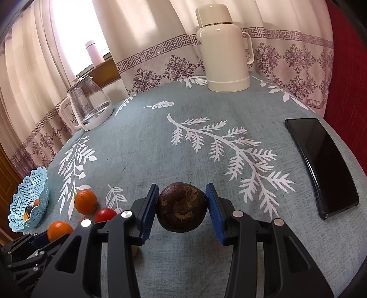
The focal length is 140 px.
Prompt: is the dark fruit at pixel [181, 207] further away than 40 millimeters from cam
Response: yes

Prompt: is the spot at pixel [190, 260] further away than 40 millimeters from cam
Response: yes

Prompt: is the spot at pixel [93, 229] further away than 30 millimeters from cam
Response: yes

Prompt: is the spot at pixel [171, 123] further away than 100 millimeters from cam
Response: yes

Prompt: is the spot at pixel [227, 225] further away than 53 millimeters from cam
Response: yes

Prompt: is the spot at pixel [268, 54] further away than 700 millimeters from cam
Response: no

